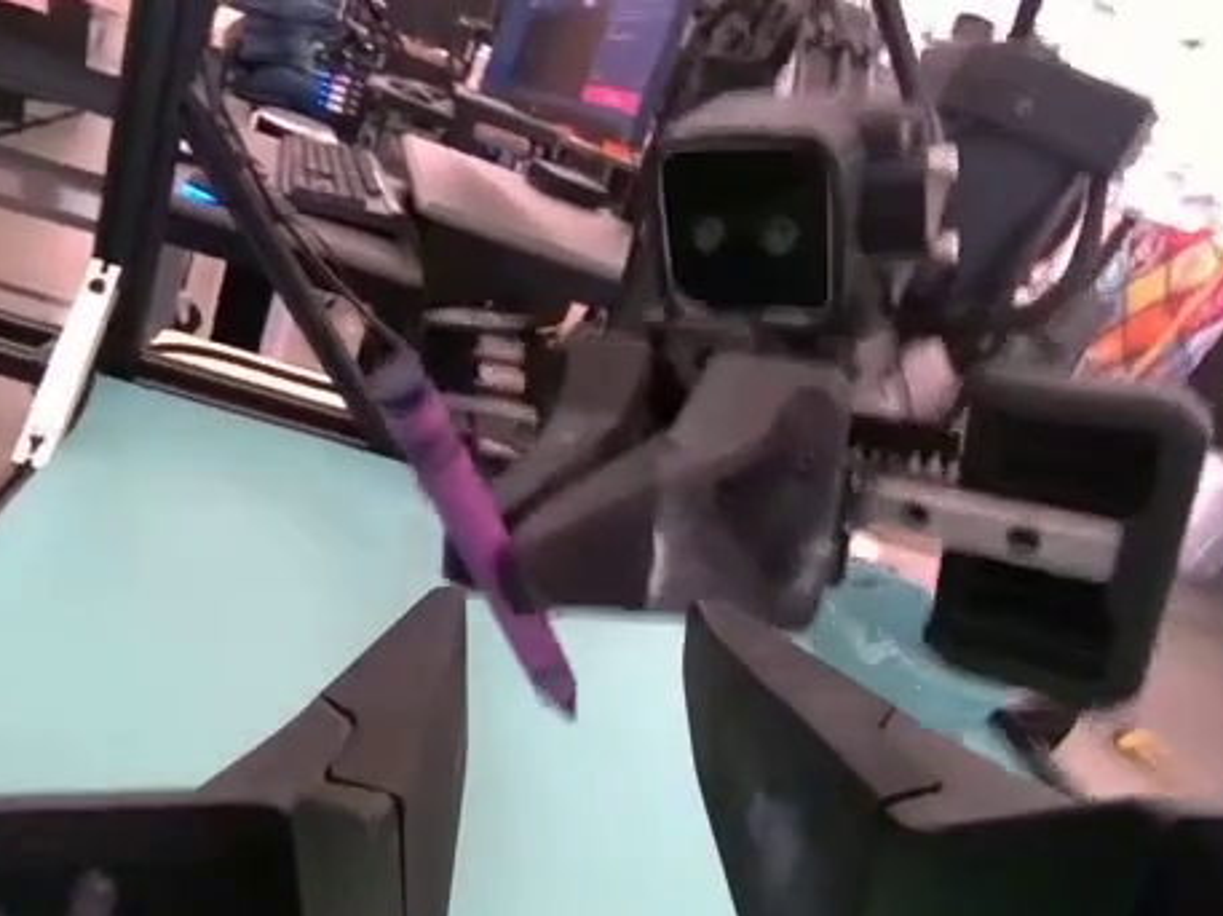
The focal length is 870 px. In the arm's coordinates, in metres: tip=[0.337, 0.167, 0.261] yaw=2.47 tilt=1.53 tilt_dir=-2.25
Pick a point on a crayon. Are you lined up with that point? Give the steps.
Crayon: at (437, 470)
Spot straight below the gripper: below the picture
Error right in the picture: about -0.023 m
Error up in the picture: about 0.031 m
Picture right, in the arm's axes = (cos(yaw), sin(yaw)) = (cos(2.47), sin(2.47)) = (-0.783, 0.622)
Picture up, in the arm's axes = (-sin(yaw), cos(yaw)) = (-0.622, -0.783)
Move = error right * picture right + error up * picture up = -0.023 * (-0.783, 0.622) + 0.031 * (-0.622, -0.783) = (-0.001, -0.039) m
Target = tip + move = (0.337, 0.167) + (-0.001, -0.039) = (0.336, 0.128) m
Distance to move = sqrt((-0.001)^2 + (-0.039)^2) = 0.039 m
Lined up (within 0.02 m)? 0.039 >= 0.02, so no
